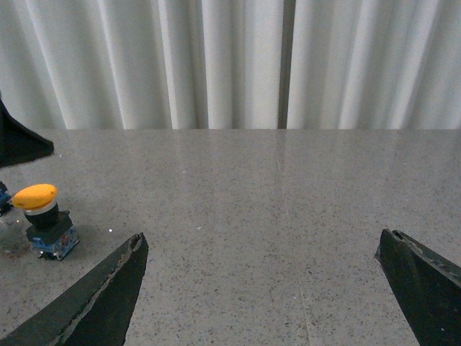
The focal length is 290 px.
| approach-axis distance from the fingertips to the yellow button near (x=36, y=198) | 15.3 cm |
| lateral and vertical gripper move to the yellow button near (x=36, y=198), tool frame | Left by 19.8 cm and down by 8.8 cm |
